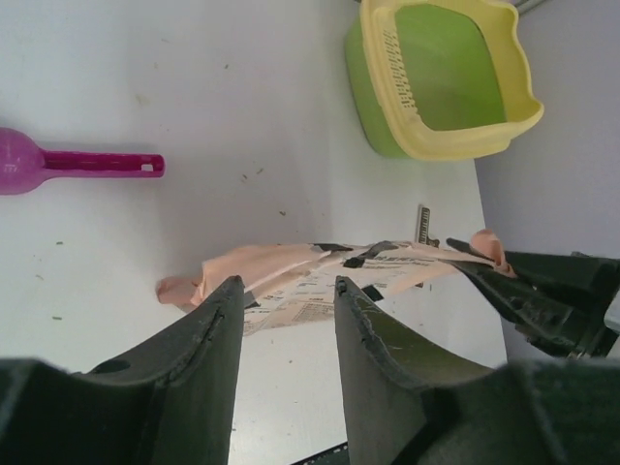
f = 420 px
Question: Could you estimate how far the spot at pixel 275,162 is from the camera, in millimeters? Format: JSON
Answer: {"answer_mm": 569}

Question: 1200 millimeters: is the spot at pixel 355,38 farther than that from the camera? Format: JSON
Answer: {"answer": false}

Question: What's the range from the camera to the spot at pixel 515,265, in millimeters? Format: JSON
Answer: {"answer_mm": 297}

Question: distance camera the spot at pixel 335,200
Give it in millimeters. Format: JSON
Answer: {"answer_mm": 624}

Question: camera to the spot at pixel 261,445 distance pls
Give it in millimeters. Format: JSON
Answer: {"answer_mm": 484}

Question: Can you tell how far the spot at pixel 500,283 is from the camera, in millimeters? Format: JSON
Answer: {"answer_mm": 299}

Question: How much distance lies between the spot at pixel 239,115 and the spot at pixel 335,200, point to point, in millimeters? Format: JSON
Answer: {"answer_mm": 185}

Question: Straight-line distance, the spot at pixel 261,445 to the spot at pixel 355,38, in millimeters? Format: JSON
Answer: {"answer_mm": 597}

